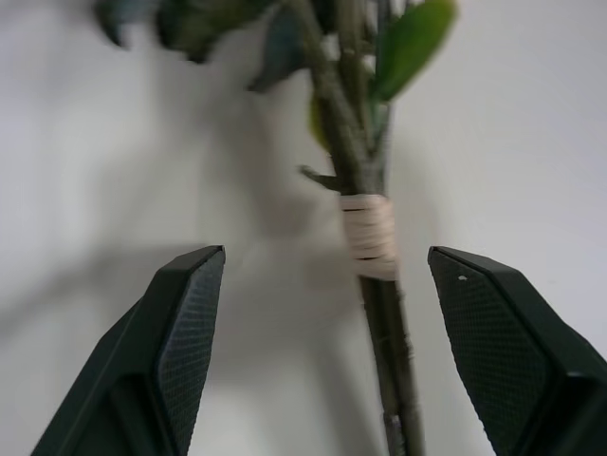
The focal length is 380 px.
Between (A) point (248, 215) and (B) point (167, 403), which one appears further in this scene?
(A) point (248, 215)

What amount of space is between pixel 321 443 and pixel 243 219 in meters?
0.073

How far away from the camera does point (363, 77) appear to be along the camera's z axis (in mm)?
94

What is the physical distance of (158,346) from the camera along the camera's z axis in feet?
0.203

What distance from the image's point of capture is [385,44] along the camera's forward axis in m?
0.090

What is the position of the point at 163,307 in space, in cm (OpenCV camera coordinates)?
(-2.6, 1.5, 6.9)

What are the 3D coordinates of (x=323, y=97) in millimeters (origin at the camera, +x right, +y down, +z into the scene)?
(5, -33, 94)

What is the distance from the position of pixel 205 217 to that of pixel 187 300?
47mm

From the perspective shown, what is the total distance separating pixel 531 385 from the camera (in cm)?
6.2

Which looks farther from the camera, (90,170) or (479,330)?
(90,170)

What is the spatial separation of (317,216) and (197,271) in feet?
0.153

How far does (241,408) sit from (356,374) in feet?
0.118

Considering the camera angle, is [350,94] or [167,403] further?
[350,94]

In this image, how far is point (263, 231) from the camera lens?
11.5 centimetres

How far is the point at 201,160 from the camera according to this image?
116 millimetres

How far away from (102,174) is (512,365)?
0.119m

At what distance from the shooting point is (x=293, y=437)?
0.112 m

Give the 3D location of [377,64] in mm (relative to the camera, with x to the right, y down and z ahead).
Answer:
(19, -42, 94)

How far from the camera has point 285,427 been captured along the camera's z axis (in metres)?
0.112

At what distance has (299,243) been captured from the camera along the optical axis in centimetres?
11.5
